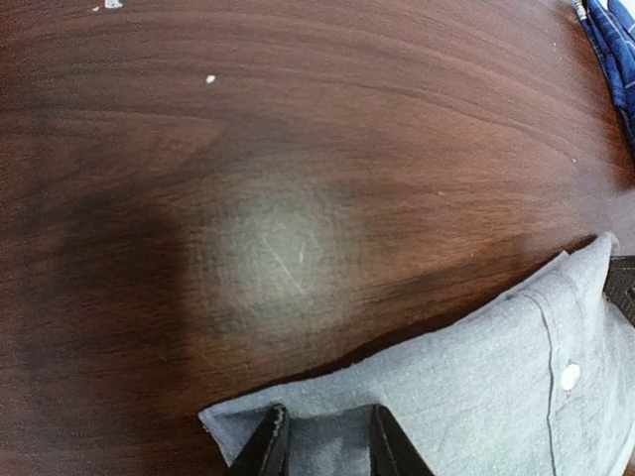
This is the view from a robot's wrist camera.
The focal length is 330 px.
Estimate the distance that separates pixel (499, 319) and pixel (223, 324). Give it in m. Format: JSON -> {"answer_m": 0.10}
What distance separates pixel (499, 319) from the camera, in m? Format: JSON -> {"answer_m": 0.12}
Q: distance between pixel (118, 224) and pixel (326, 321), in m? Format: JSON -> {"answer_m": 0.07}
Estimate depth: pixel (223, 324). Give it in m. Format: JSON -> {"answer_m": 0.09}
